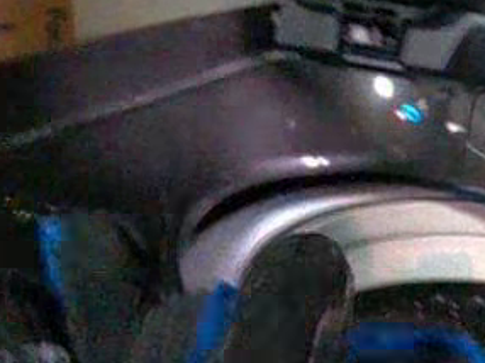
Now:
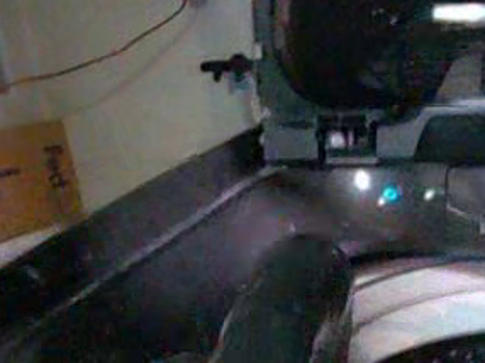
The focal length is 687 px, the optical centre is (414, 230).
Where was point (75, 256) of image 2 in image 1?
[29, 92]
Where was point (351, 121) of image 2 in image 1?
[381, 15]
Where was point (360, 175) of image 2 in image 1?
[379, 80]
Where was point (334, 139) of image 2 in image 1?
[358, 34]
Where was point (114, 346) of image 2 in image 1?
[56, 205]
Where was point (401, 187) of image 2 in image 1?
[421, 102]
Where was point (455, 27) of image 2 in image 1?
out of view
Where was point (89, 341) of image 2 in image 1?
[25, 192]
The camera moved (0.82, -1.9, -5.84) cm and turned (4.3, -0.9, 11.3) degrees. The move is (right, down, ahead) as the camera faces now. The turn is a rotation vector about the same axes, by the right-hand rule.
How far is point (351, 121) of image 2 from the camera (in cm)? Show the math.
Same point in image 1: (381, 15)
Lens distortion: small
With the camera's turn undone = (381, 15) rotated by (-4.3, 0.9, -11.3) degrees = (357, 80)
Parallax in y = 80 - 121 = -41 px
Pixels from centre = 80 - 230 = -150 px
Depth = (focal length · move down - pixels from centre · move ahead) / parallax = (687 · (-1.9) - (-150) · (-5.84)) / (-41) = (-1305.3 - 876) / (-41) = -2181.3 / (-41) = 53.2 cm
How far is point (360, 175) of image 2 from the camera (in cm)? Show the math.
Same point in image 1: (379, 80)
Lens distortion: small
With the camera's turn undone = (379, 80) rotated by (-4.3, 0.9, -11.3) degrees = (367, 142)
Parallax in y = 142 - 175 = -33 px
Pixels from centre = 142 - 230 = -88 px
Depth = (focal length · move down - pixels from centre · move ahead) / parallax = (687 · (-1.9) - (-88) · (-5.84)) / (-33) = (-1305.3 - 513.92) / (-33) = -1819.22 / (-33) = 55.1 cm
